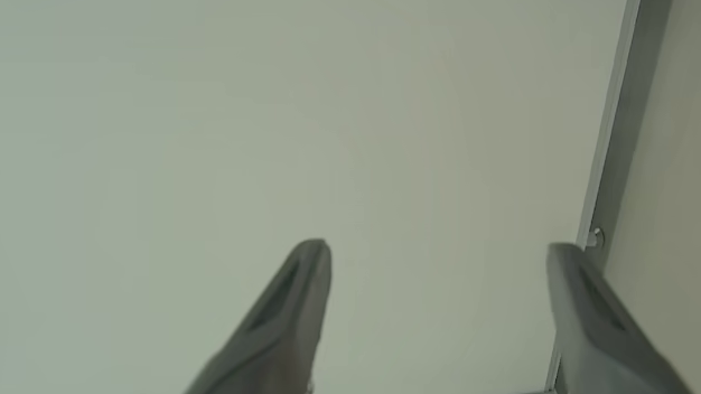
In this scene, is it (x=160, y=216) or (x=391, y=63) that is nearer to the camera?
(x=391, y=63)

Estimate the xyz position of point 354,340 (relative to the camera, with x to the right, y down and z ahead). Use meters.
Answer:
(0.009, 0.264, 1.002)

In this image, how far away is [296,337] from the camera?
0.294 ft

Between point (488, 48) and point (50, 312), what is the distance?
79.8 centimetres

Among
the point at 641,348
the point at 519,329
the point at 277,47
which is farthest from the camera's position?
the point at 519,329

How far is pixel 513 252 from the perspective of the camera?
918 mm

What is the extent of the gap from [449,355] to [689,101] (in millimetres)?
615

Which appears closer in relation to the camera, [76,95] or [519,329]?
[76,95]

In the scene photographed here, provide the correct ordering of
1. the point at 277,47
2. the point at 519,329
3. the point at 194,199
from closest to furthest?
the point at 277,47 < the point at 194,199 < the point at 519,329

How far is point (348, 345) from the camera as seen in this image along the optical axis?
100.8cm

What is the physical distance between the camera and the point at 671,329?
30.25 inches

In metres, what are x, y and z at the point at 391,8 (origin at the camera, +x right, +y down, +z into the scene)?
(0.054, -0.243, 0.713)

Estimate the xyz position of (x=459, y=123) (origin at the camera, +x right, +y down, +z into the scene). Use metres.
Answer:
(0.161, -0.107, 0.794)

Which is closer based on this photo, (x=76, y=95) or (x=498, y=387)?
(x=76, y=95)

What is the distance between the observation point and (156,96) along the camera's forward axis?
2.511 feet

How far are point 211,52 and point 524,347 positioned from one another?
0.768 m

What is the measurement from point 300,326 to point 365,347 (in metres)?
0.954

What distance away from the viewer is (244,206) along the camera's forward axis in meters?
0.852

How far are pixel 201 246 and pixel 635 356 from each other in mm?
855

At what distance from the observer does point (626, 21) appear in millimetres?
723

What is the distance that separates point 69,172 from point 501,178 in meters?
0.626

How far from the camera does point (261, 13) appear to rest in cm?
71.5

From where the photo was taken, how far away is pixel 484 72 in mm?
756
